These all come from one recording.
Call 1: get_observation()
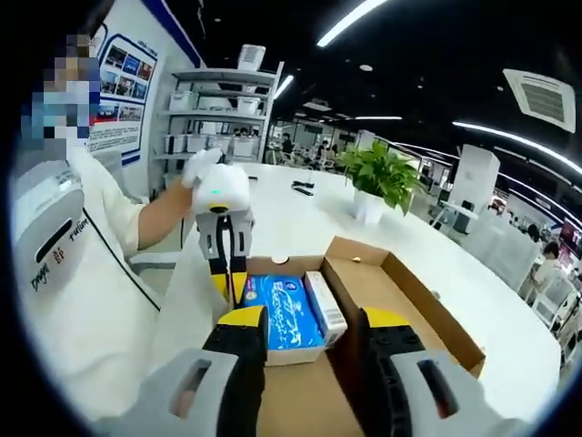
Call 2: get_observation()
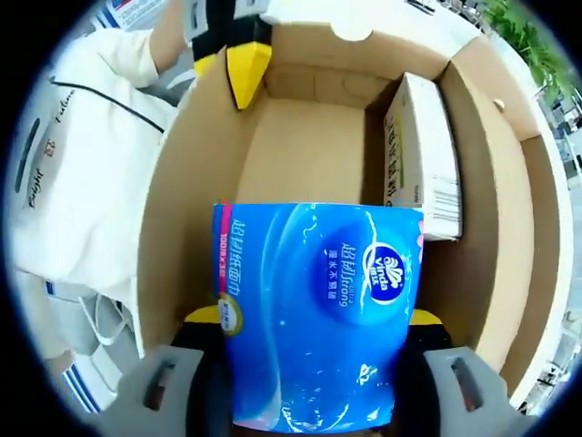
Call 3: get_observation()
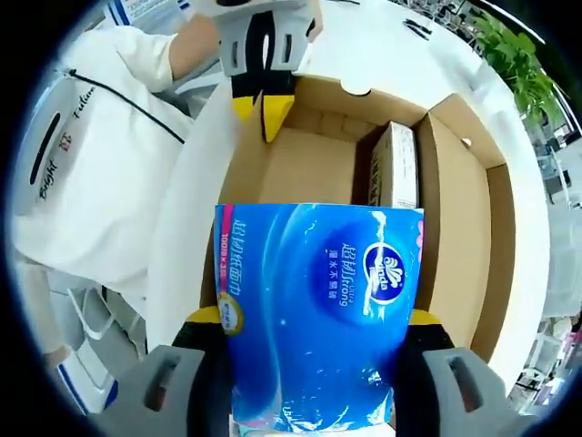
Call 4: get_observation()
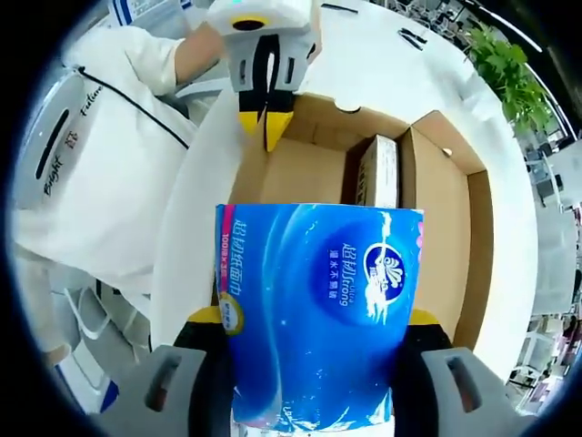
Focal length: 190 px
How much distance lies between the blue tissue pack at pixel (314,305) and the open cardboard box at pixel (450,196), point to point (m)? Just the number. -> 0.22
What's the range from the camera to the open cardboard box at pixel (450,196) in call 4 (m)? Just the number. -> 0.19
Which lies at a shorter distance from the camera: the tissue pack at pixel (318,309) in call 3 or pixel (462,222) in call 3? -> tissue pack at pixel (318,309) in call 3
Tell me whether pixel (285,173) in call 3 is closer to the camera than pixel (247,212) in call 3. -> no
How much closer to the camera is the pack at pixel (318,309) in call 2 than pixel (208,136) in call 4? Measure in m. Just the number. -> 0.18
